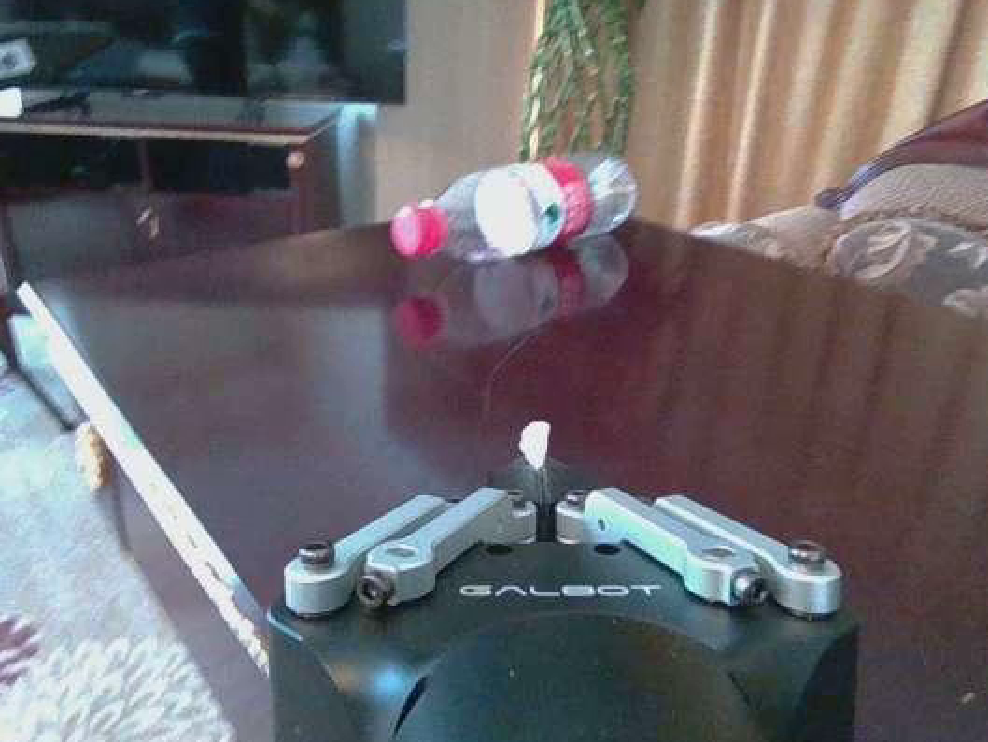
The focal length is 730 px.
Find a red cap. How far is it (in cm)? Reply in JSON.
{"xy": [419, 227], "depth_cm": 45.5}
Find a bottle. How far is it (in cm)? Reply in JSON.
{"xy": [505, 212], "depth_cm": 50.3}
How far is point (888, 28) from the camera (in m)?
1.994
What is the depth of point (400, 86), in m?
2.260
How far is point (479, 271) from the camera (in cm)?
50.7
